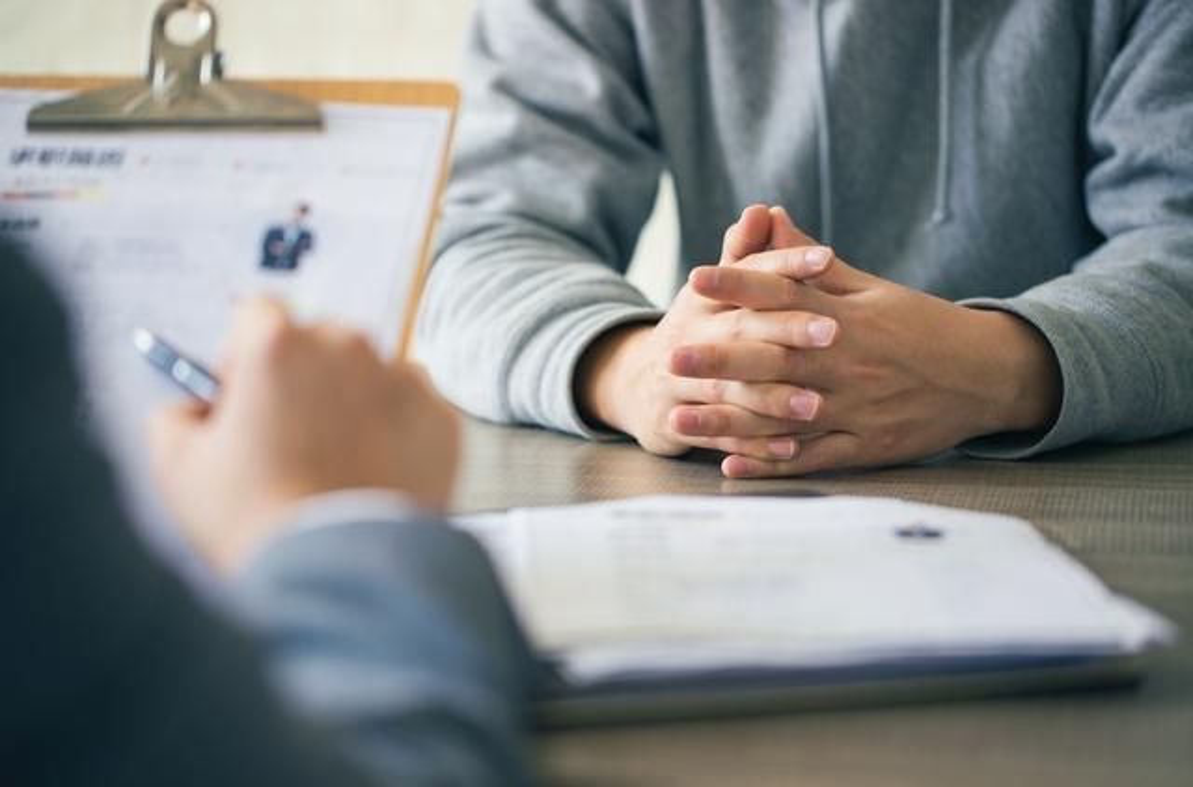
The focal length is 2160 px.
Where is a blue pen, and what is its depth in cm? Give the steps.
Location: (178, 366)
Edge pixels: (133, 332), (217, 396)
Apparent size = √((217 - 133)² + (396 - 332)²) = 106 px
True size ≈ 4.0 cm
Depth = focal length × true size / apparent size = 2160 × 4.0 / 106 = 81.5 cm
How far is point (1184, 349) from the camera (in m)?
1.130
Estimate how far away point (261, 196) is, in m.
0.865
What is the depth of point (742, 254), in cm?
111.7
